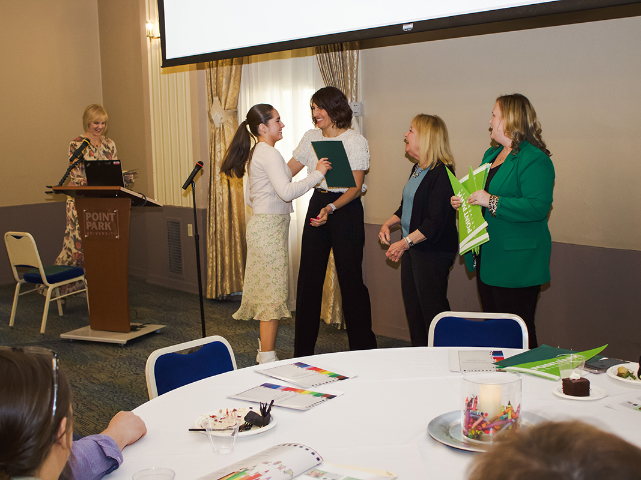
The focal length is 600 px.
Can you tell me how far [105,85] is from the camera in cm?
744

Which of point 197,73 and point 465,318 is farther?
point 197,73

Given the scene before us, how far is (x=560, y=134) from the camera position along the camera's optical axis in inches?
140

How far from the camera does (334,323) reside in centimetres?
490

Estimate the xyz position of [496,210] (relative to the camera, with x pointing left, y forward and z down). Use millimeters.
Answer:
(-870, 2973, -147)

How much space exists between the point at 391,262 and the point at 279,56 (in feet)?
6.73

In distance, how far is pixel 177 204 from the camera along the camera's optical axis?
6.44 meters

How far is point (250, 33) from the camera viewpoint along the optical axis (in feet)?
12.7

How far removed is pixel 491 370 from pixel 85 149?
14.7ft

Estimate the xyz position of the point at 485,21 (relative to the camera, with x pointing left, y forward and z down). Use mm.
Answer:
(-814, 2963, -1076)

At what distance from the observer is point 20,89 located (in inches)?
270

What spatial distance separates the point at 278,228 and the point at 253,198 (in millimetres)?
242

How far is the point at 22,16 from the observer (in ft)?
22.3

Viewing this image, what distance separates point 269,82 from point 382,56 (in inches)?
51.6

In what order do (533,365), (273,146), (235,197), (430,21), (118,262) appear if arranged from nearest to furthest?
(533,365) < (430,21) < (273,146) < (118,262) < (235,197)

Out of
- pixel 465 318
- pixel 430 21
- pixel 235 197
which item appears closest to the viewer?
pixel 465 318

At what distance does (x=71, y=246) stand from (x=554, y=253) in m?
4.20

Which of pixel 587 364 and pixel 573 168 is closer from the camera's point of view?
pixel 587 364

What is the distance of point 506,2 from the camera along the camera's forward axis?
2.91m

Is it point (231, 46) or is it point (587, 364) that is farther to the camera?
point (231, 46)

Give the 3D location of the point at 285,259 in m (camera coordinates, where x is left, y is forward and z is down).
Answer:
(0.22, 3.81, 0.12)

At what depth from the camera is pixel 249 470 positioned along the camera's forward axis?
1.22m

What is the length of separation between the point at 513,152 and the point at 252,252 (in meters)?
1.67
